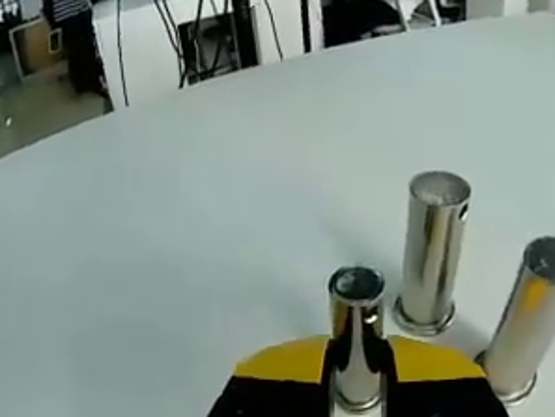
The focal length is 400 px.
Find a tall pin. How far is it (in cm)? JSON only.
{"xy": [434, 247], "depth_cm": 12.4}
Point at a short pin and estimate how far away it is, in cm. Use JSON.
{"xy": [355, 307], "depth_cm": 9.2}
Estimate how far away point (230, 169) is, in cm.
26.0
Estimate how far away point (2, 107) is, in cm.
292.6
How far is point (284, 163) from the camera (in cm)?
26.2
